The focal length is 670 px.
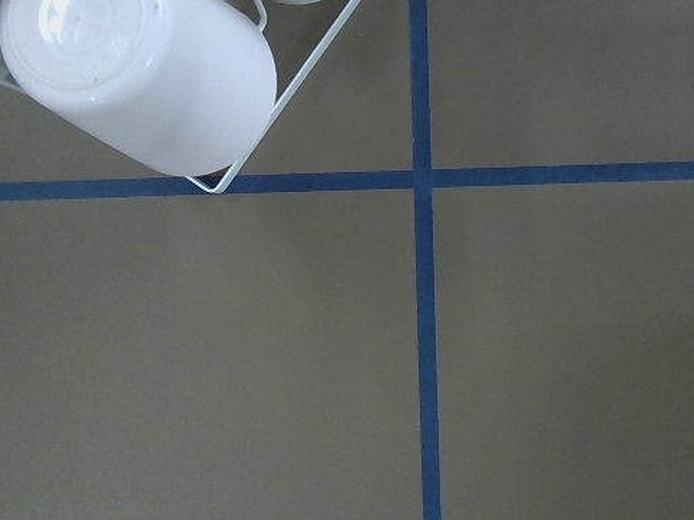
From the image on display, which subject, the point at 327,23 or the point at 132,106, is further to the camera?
the point at 327,23

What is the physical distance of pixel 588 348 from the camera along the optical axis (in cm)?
35.8

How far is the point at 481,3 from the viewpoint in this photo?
35.3cm

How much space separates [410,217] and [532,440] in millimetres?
139

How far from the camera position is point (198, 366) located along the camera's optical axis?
1.215 feet

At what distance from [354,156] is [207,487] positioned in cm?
19.8

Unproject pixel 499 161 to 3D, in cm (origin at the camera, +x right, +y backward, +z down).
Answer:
(8.3, -35.6, -5.4)

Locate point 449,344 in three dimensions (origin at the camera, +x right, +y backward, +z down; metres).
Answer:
(0.056, -0.362, 0.046)

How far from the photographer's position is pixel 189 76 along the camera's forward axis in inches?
8.63

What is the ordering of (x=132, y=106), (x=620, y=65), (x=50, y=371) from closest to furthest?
(x=132, y=106) → (x=620, y=65) → (x=50, y=371)

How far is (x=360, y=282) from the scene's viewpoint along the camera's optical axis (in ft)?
1.19

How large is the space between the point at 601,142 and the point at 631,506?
0.20 m

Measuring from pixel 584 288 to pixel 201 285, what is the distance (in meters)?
0.21

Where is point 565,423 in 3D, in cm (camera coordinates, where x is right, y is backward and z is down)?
(11.9, -36.0, 8.9)

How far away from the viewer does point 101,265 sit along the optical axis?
37.1 centimetres

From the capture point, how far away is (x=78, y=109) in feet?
0.68

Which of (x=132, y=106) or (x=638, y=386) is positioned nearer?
(x=132, y=106)

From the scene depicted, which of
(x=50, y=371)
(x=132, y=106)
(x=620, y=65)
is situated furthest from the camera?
(x=50, y=371)

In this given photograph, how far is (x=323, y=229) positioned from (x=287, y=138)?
53 millimetres

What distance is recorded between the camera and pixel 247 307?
14.46 inches

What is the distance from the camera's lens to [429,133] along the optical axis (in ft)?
1.17

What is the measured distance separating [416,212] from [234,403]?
0.14m

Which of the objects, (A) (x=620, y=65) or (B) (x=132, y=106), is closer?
(B) (x=132, y=106)
